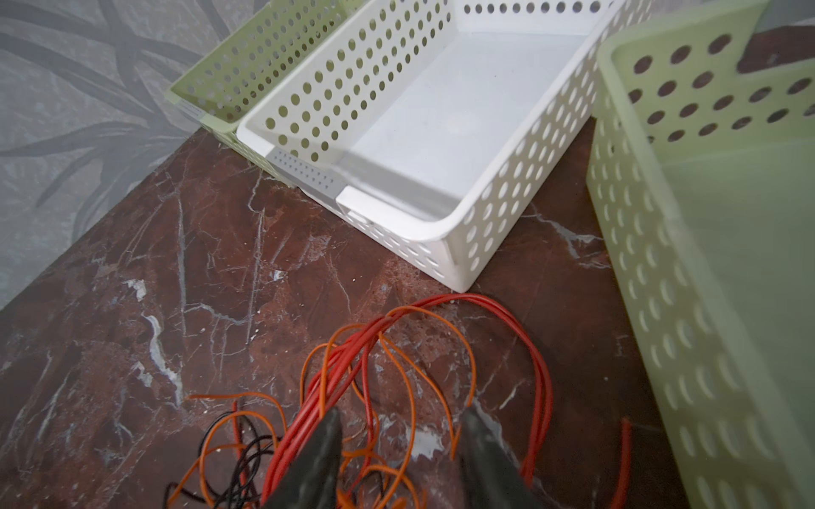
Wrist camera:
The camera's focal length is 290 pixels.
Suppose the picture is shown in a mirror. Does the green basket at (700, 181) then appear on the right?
no

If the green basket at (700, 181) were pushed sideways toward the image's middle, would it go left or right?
left

